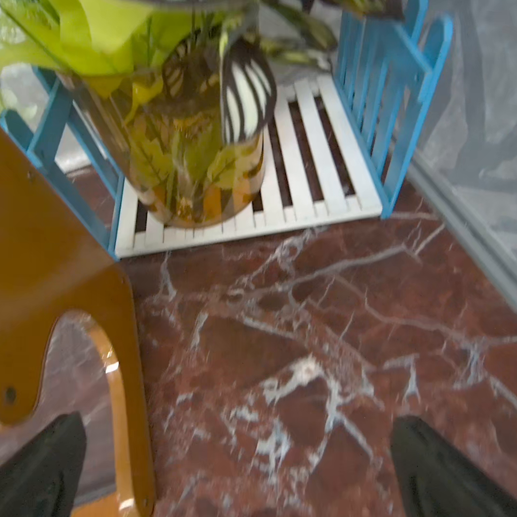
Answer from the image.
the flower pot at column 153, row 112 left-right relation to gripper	left
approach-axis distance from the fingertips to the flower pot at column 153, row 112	18.9 cm
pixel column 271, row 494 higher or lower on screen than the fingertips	lower
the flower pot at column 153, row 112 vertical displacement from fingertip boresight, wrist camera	up 6.0 cm
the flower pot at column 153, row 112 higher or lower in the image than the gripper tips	higher
